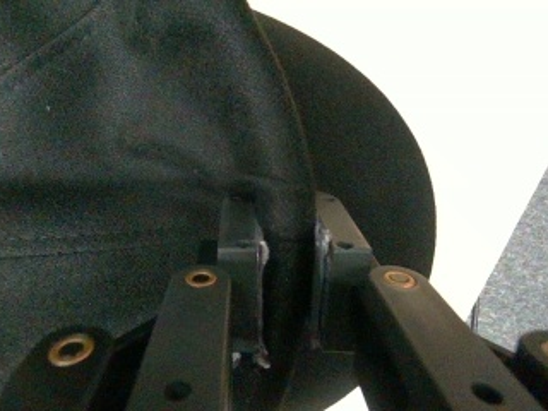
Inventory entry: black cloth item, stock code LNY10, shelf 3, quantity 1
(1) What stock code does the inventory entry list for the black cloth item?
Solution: LNY10
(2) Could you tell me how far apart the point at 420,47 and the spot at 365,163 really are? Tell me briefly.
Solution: Around 148 millimetres, point to point.
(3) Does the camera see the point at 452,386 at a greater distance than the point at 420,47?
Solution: No.
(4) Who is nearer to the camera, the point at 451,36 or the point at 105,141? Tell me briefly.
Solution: The point at 105,141 is closest.
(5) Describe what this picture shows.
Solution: A black robotic gripper with brass-coloured fittings is pinching a fold of dark fabric, with a rounded black item on a white surface behind it and a patch of speckled grey at the right.
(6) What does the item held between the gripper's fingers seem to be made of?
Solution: Dark fabric
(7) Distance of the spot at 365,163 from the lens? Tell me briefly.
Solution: Maybe 157 millimetres.
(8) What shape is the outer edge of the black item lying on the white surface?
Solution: Rounded, curved
